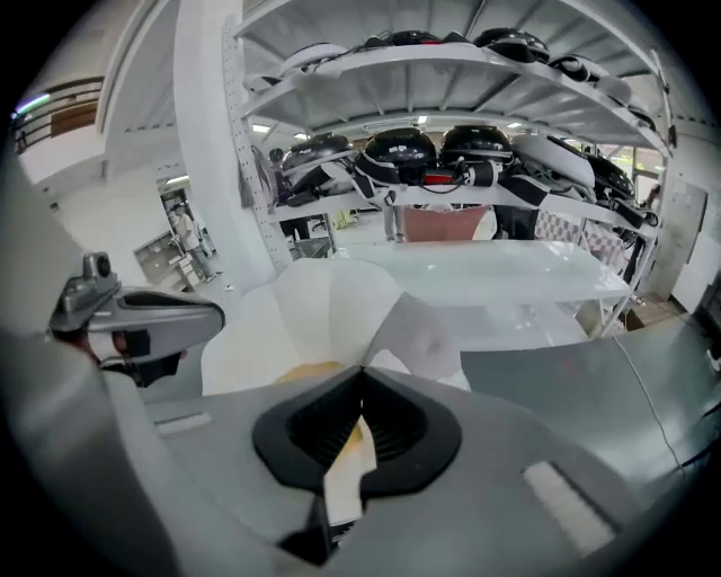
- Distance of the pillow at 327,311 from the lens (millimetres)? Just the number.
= 562
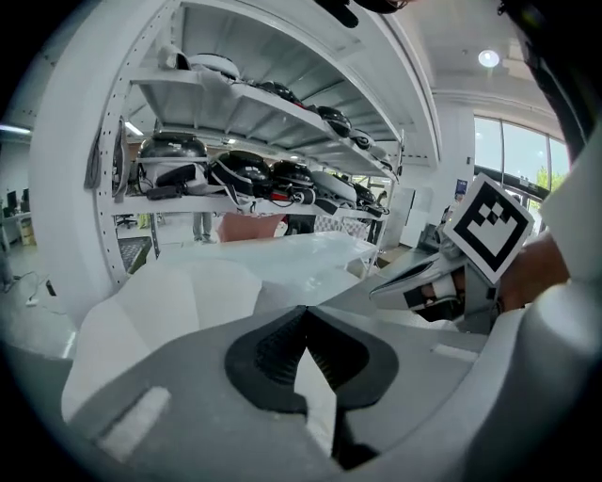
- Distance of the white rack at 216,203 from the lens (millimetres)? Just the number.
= 424
